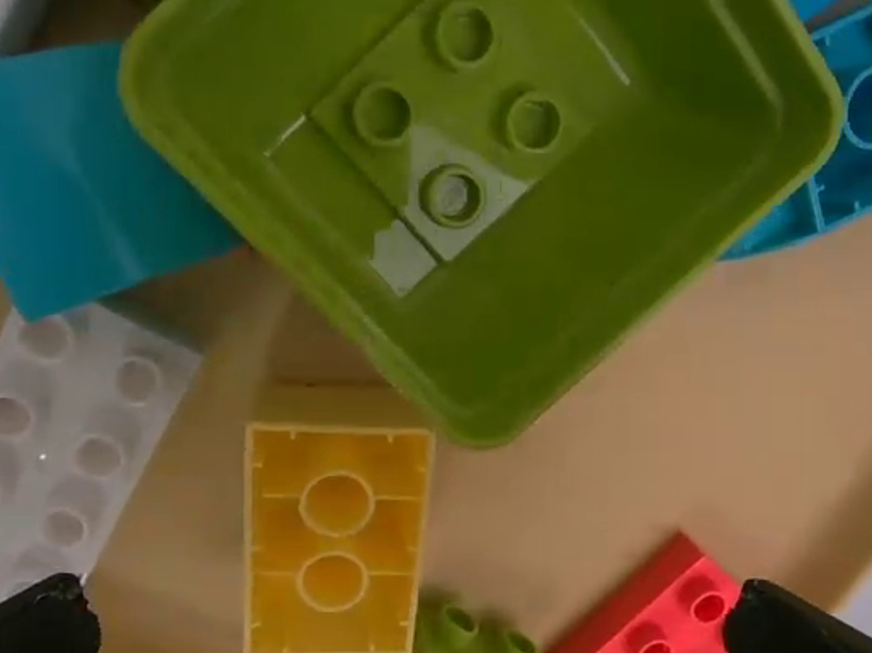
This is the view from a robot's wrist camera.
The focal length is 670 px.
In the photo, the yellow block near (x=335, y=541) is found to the left of the gripper.
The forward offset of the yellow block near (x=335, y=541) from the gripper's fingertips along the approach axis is 2.6 centimeters.
